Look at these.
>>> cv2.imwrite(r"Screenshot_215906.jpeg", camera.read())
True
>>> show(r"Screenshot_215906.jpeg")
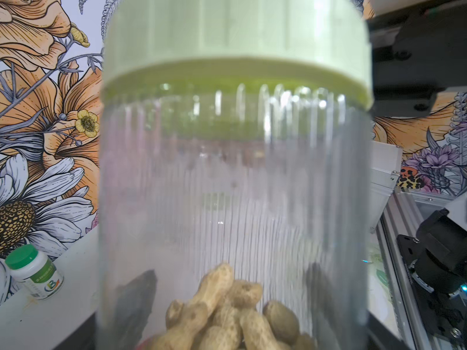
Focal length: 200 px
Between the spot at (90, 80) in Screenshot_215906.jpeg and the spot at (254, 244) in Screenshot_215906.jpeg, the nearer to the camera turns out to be the spot at (254, 244) in Screenshot_215906.jpeg.
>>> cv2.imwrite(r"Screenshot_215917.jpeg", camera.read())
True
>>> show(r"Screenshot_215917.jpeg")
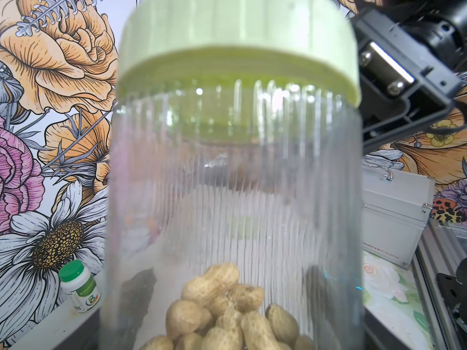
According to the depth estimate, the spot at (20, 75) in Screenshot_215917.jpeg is 0.359 meters from the camera.
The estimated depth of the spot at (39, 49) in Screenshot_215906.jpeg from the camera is 0.387 meters.
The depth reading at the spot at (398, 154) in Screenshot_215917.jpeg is 0.569 meters.
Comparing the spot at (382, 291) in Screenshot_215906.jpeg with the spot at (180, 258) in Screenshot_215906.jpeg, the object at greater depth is the spot at (382, 291) in Screenshot_215906.jpeg.
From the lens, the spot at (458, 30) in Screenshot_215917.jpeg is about 0.135 meters away.
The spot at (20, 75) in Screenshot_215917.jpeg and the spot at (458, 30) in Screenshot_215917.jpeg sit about 0.602 meters from each other.
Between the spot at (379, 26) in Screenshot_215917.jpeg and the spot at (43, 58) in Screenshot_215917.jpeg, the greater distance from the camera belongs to the spot at (43, 58) in Screenshot_215917.jpeg.
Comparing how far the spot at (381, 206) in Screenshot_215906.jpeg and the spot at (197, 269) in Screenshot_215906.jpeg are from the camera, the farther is the spot at (381, 206) in Screenshot_215906.jpeg.
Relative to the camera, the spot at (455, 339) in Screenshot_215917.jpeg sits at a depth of 0.343 meters.
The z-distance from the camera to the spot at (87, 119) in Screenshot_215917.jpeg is 0.464 meters.
